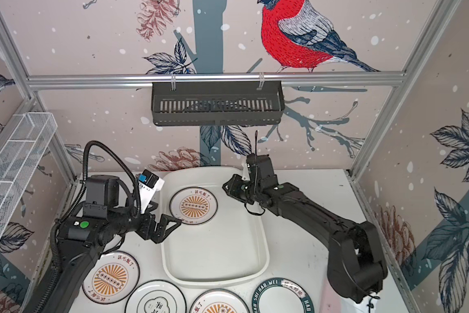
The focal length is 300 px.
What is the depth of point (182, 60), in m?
0.933
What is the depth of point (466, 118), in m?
0.724
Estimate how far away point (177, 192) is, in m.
1.141
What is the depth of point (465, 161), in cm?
72.4
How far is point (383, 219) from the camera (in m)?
1.091
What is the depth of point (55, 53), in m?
0.900
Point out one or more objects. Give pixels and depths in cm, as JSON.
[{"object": "large green rim plate", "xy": [283, 307], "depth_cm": 87.3}, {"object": "black hanging wire basket", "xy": [173, 103], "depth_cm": 95.6}, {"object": "front white black-line plate", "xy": [155, 310], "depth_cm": 87.3}]
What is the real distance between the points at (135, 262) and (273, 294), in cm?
44.7
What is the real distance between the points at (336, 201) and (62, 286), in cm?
102.1
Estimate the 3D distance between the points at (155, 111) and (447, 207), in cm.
86.8
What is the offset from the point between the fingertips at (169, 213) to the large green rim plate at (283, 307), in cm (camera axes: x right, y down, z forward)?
32.5, 28.2, 11.4
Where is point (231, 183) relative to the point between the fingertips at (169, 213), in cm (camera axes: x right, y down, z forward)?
17.2, -8.2, 10.8
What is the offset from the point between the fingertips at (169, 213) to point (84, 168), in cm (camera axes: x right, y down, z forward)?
-14.8, -9.7, -17.7
